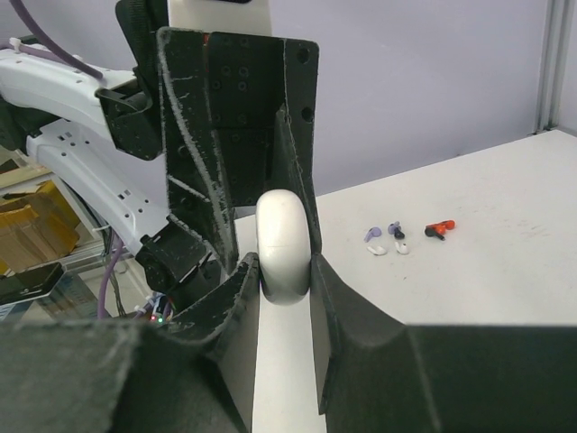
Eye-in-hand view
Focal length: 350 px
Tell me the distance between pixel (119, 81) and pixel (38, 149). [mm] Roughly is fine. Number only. 178
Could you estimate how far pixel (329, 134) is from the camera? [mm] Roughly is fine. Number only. 753
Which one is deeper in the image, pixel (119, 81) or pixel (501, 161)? pixel (501, 161)
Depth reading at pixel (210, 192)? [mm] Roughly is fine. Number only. 161
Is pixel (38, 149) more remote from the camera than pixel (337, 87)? No
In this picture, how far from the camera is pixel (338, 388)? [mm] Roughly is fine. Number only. 72
